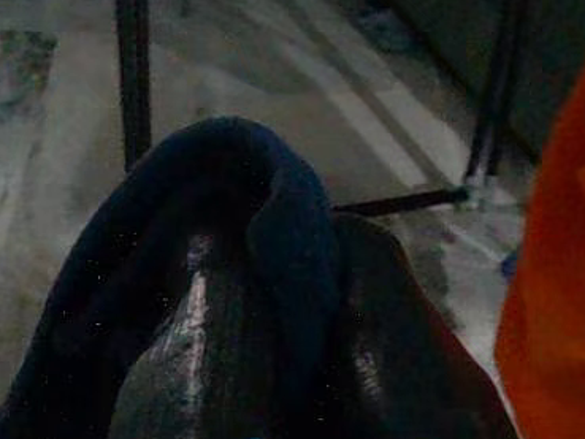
**Question:** Checking: how far is the spot at (290, 397) from my camera right now? I need it in mm.
**Answer:** 64

**Question:** Give me the range from the camera to the spot at (390, 148). I need it in mm.
**Answer:** 1166

**Question:** Which is closer to where the photo was taken from, the spot at (148, 203) or the spot at (481, 281)?
**Answer:** spot at (148, 203)

**Question:** Report the depth value at the spot at (51, 124). I need it in mm.
**Answer:** 997

